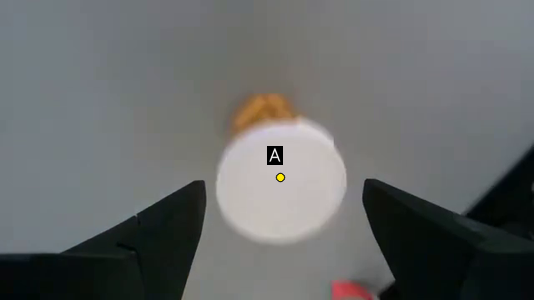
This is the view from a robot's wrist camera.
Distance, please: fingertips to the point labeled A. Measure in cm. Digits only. 1.6
